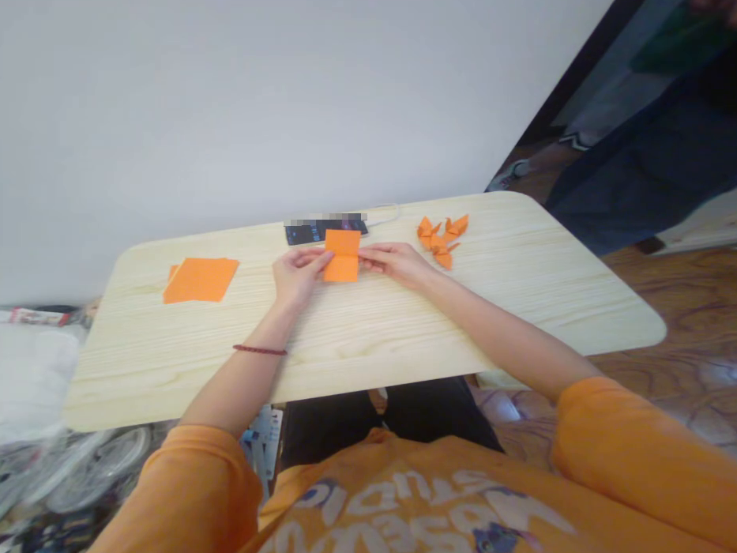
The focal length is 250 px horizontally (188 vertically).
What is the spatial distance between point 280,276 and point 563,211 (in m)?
0.850

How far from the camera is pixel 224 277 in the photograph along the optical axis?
393 mm

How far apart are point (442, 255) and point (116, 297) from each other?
21.11 inches

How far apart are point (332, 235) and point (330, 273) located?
72 millimetres

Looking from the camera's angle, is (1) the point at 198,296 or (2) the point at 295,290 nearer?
(2) the point at 295,290

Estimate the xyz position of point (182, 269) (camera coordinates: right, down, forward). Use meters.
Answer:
(-0.322, -0.017, 0.400)

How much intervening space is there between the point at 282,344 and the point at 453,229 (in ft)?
1.175

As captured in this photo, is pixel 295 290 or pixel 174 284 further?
pixel 174 284

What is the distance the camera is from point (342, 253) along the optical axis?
0.358m

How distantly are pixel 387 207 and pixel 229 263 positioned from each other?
0.318m

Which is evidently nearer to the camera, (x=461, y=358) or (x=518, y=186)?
(x=461, y=358)

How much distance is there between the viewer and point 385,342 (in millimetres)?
338

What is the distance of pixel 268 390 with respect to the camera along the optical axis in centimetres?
28.1

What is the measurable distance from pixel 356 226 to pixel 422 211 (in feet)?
0.408

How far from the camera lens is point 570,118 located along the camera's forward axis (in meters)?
1.162

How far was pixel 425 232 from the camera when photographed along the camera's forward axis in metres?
0.442

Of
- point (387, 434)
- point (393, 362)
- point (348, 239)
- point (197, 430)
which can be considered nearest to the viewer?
point (197, 430)

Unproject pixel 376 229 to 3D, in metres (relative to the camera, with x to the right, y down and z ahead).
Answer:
(0.012, -0.112, 0.454)

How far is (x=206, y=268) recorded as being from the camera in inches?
15.87

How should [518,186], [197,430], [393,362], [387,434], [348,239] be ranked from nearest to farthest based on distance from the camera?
[197,430] → [393,362] → [348,239] → [387,434] → [518,186]

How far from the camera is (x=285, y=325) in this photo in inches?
11.98

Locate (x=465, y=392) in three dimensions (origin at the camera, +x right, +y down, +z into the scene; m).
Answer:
(0.165, 0.268, 0.455)

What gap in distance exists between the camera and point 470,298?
32.3 cm
